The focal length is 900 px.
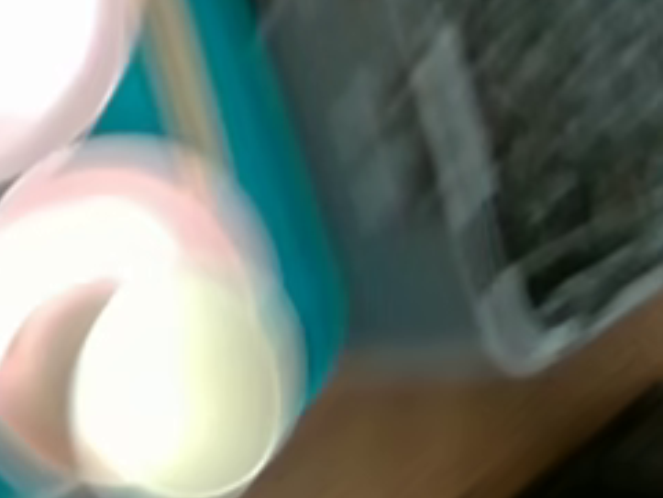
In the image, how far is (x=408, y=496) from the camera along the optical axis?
44.1 centimetres

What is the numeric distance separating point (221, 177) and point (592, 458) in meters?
0.277

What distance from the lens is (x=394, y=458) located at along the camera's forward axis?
17.22 inches

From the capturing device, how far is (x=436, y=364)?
0.459 metres

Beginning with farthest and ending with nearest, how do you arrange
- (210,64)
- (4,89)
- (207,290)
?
1. (210,64)
2. (207,290)
3. (4,89)

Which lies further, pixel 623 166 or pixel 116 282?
pixel 623 166

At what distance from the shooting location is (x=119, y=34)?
35.0 cm

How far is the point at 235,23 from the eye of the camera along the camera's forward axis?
1.281ft

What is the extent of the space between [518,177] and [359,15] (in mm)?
158

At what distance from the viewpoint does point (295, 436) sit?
15.82 inches

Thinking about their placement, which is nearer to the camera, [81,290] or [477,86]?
[81,290]

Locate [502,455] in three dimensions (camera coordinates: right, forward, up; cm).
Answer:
(9.2, 48.4, -11.1)

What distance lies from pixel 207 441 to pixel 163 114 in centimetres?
13.5

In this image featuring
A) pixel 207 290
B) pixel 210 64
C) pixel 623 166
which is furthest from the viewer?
pixel 623 166

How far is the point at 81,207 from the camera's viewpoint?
0.322 meters

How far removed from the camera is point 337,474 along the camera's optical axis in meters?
0.415

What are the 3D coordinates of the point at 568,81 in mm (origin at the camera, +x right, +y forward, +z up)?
(134, 511, 95)

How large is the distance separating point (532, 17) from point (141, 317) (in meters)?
0.282

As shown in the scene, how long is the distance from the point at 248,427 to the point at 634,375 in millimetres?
314

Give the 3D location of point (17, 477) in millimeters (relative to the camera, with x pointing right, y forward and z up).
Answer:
(-113, 317, -82)

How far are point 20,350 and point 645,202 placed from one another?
37.2cm

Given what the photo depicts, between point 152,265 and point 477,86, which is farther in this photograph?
point 477,86

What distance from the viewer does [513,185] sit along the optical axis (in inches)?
18.83
